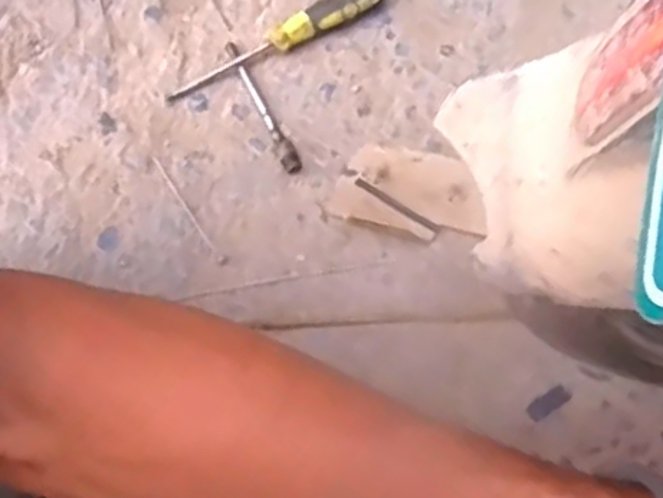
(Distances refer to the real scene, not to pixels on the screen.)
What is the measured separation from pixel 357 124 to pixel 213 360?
414 millimetres

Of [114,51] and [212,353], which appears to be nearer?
[212,353]

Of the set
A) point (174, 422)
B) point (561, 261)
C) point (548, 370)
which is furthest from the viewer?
point (548, 370)

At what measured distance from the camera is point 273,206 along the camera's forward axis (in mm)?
670

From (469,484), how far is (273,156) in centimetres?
41.1

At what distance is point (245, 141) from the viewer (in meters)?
0.682

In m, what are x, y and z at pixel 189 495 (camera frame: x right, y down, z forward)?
(-0.052, 0.091, 0.309)

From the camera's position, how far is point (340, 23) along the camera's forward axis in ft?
2.281

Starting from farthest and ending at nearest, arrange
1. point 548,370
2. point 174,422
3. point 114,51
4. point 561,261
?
point 114,51, point 548,370, point 174,422, point 561,261

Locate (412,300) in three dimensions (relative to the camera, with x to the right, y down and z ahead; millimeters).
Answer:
(62, 39, 652)

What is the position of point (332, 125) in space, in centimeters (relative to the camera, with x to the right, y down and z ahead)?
(0.1, -10.0, 69.2)

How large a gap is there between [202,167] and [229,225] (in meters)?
0.053

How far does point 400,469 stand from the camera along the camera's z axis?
0.309 meters

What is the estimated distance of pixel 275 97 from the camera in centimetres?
69.3

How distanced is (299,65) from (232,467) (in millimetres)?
460

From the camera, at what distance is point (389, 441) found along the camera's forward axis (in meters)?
0.309

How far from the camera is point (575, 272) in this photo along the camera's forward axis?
266mm

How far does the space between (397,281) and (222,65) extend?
0.230 meters

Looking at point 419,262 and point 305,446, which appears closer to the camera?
point 305,446

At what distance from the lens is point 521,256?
0.283m

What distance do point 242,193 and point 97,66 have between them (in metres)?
0.163

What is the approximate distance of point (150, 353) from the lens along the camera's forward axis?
0.299 m
